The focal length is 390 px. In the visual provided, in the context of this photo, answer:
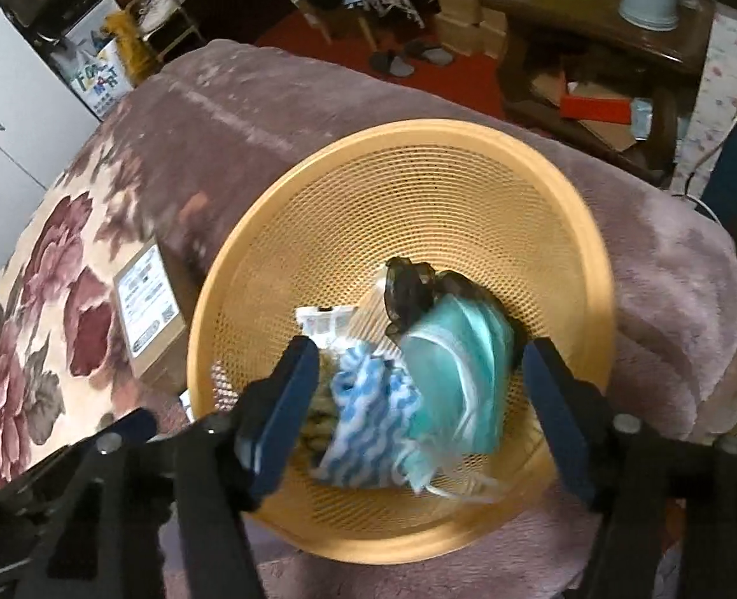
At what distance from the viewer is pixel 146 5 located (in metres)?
1.17

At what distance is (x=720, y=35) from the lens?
31.0cm

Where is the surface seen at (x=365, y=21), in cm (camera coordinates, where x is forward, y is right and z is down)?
(127.0, -4.3, -108.8)

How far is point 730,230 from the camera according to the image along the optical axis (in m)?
0.65

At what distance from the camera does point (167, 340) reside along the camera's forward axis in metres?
0.34

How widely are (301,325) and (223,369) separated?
0.08 meters

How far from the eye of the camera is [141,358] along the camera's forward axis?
1.129ft

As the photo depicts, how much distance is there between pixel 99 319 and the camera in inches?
20.05

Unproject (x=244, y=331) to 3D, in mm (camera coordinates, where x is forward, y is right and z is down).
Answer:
(303, -99, 27)

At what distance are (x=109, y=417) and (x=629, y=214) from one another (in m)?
0.64

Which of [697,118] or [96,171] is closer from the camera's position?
[697,118]

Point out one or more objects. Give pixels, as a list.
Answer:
- teal face mask (463, 372)

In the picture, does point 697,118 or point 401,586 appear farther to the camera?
point 697,118

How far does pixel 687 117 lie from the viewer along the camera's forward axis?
0.57 meters

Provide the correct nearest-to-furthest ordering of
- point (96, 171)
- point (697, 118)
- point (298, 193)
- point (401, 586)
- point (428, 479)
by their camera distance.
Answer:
point (428, 479) → point (401, 586) → point (298, 193) → point (697, 118) → point (96, 171)

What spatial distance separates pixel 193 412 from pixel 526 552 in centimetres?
24.5

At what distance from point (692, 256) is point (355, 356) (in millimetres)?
293

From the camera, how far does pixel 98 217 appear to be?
63.0cm
